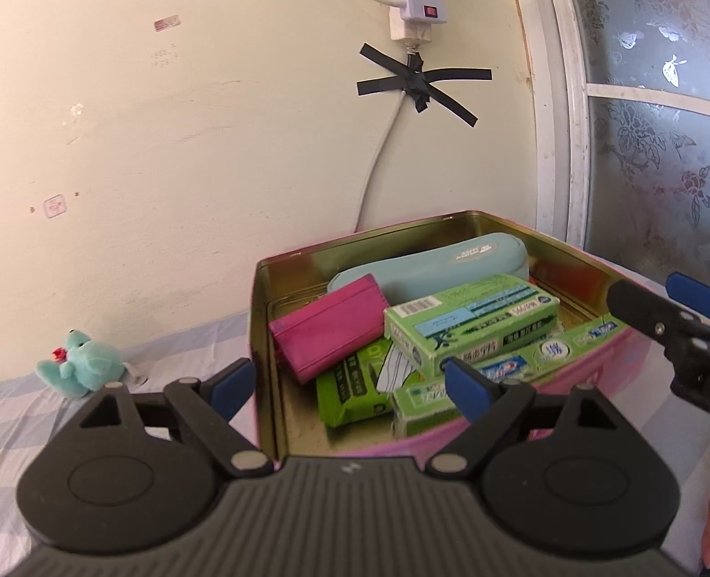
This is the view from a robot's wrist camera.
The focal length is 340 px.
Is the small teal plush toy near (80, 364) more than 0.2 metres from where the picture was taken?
Yes.

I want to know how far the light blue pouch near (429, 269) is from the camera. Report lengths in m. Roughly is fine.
0.32

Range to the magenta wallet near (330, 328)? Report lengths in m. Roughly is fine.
0.25

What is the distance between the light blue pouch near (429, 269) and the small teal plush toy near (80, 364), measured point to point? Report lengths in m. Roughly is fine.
0.36

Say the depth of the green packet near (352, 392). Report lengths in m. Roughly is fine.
0.22

